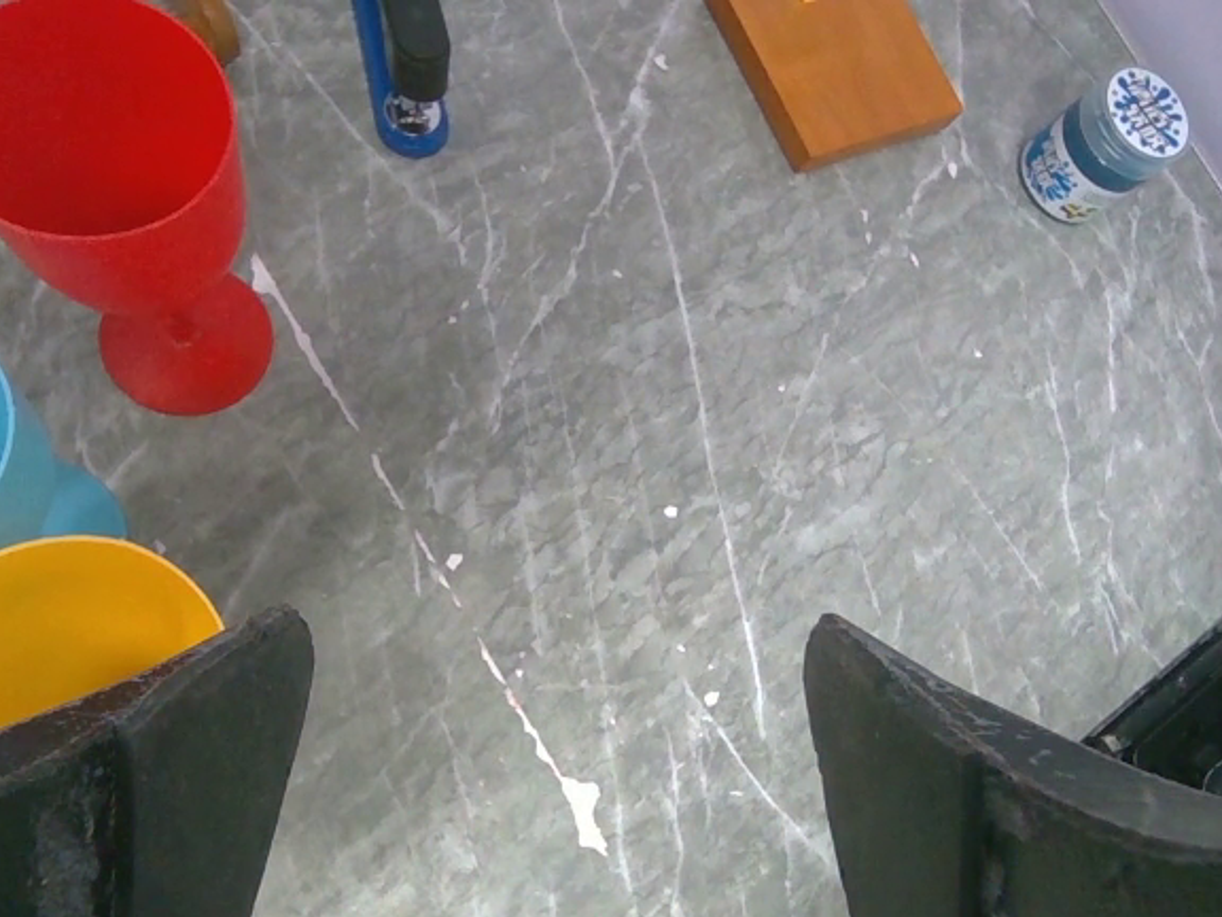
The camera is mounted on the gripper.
Starting at the camera, which would the arm touch after the shorter straight move, the red cup near x=79, y=94 or the small jar near x=1114, y=139?

the red cup

Does a push to the right in the image carry the small jar near x=1114, y=139 toward or away from the red cup near x=79, y=94?

away from

In a selfie-style mirrored version of this photo, is the red cup near x=79, y=94 on the right side?

yes

